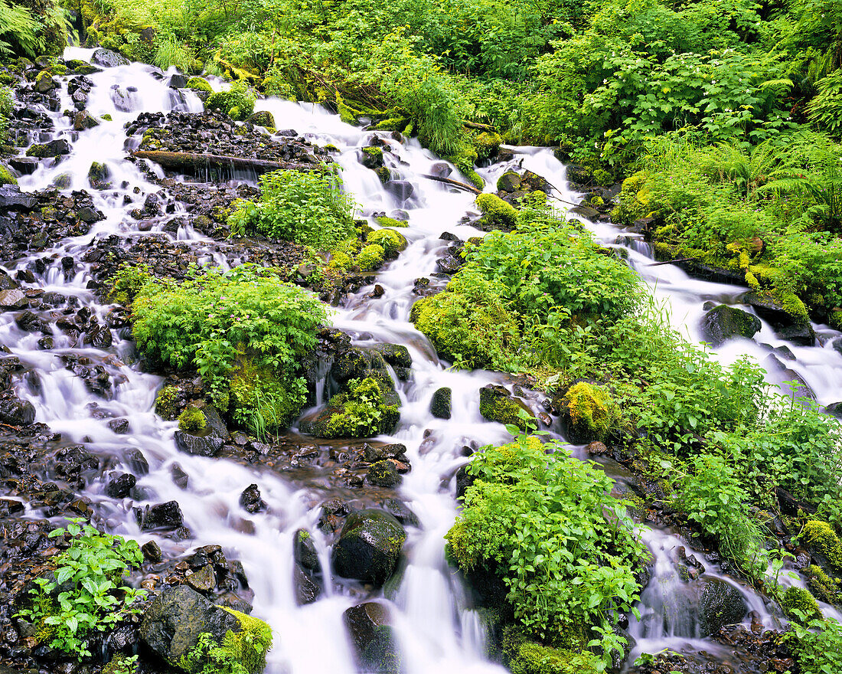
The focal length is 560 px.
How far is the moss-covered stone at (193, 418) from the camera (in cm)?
592.2
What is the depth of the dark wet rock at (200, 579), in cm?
430.1
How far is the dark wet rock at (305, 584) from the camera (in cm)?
470.7
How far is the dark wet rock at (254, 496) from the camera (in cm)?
522.7
